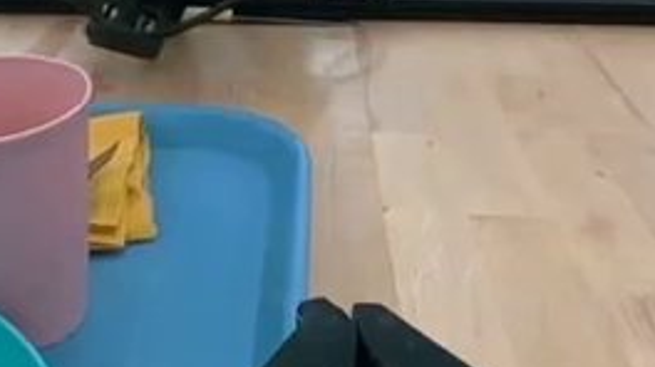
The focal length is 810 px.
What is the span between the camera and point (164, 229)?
1.404ft

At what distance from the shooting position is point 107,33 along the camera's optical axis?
22.78 inches

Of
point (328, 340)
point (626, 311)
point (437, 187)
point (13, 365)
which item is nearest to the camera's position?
point (328, 340)

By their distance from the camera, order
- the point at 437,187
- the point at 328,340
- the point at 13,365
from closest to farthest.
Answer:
the point at 328,340 → the point at 13,365 → the point at 437,187

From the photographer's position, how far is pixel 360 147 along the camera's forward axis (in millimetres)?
519

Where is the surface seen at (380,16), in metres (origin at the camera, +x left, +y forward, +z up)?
(-0.045, 0.717, 0.147)

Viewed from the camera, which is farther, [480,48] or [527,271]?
[480,48]

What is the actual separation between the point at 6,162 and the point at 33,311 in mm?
79

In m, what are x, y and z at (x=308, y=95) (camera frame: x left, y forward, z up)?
(0.015, 0.581, 0.063)

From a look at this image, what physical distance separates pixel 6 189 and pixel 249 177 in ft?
0.66

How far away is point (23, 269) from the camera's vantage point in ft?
1.04

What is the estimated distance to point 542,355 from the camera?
0.36m

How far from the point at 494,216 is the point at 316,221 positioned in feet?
0.33

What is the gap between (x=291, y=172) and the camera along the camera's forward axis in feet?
1.49

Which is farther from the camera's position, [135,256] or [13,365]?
[135,256]

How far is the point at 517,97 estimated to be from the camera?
0.59 meters

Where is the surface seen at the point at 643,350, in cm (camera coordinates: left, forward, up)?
(-13.9, 36.6, -7.5)

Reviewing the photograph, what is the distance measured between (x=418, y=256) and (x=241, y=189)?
11.2 cm

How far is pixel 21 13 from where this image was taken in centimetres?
70.6

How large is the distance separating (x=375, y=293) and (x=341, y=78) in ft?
0.83

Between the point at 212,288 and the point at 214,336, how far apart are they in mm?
33

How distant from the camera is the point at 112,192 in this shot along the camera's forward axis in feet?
1.42

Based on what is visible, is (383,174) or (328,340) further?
(383,174)
